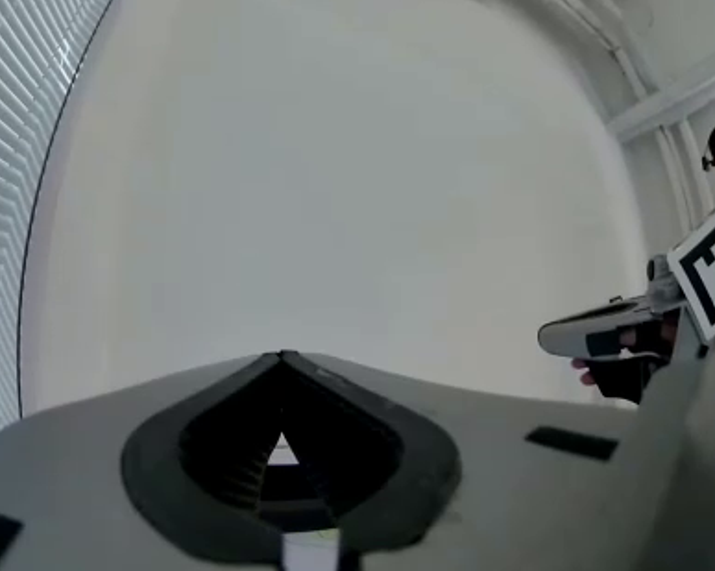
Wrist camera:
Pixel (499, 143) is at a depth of 37.8 inches.
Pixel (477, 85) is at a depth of 37.3 inches.
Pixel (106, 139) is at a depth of 13.9 inches.
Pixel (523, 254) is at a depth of 38.2 inches.
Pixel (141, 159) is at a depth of 19.0 inches.
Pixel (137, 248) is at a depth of 19.4 inches.
